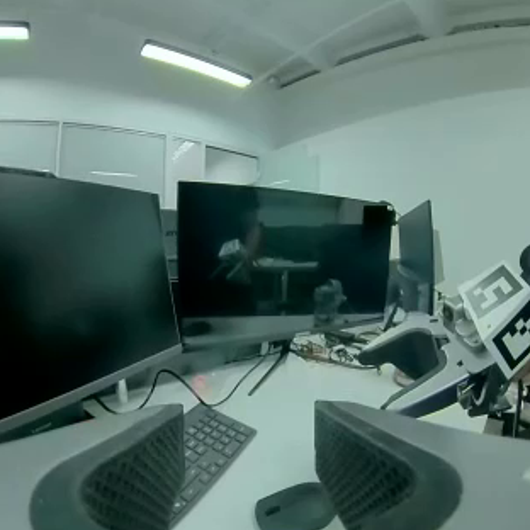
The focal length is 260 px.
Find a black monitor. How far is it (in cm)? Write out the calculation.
Pixel: (270, 264)
Edge pixels: (285, 191), (285, 337)
Span in pixels = 337 - 191 = 146 px
Physical span ≈ 35.8 cm
Distance = focal length × physical span / span in pixels = 260 × 35.8 / 146 = 63.8 cm
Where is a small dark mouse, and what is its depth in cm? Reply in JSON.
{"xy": [299, 508], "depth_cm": 26.3}
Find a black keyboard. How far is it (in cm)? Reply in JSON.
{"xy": [216, 439], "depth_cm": 39.0}
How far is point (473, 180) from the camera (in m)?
1.960
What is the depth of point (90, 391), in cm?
32.7
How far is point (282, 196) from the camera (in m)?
0.570
